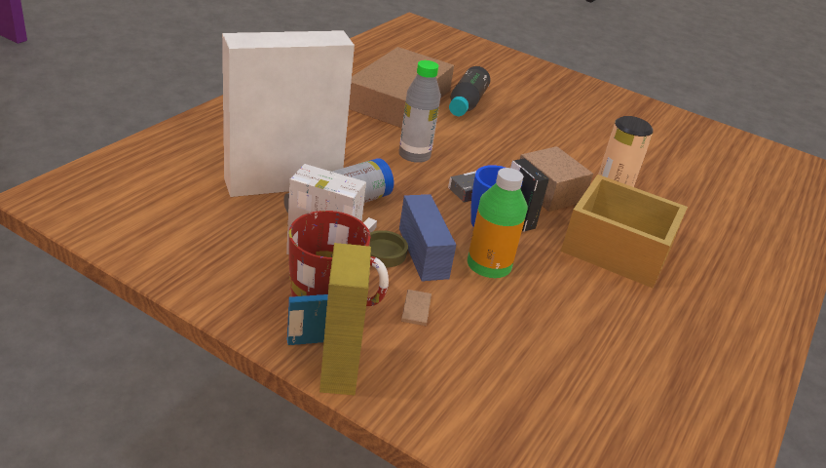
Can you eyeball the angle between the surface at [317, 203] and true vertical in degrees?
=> 0°
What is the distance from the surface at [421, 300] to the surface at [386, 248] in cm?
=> 10.7 centimetres
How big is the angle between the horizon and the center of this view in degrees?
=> 36°
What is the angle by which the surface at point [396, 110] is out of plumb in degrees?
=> 0°
